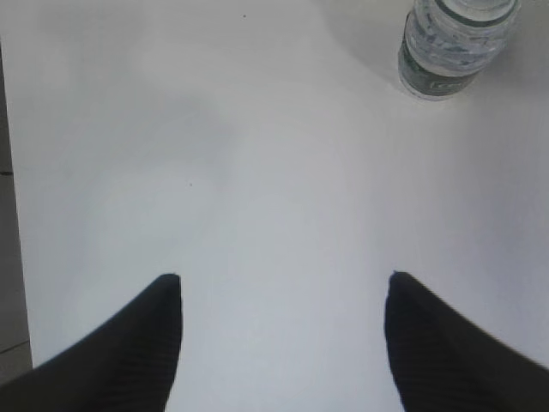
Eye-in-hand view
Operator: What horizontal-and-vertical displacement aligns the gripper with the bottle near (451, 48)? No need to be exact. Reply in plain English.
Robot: Along its own axes, the gripper should go toward the bottle near (451, 48) by 10 centimetres right and 6 centimetres up.
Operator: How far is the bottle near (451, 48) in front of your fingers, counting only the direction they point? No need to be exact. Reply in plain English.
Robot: The along-axis distance from the fingertips to the bottle near (451, 48) works out to 15 centimetres.
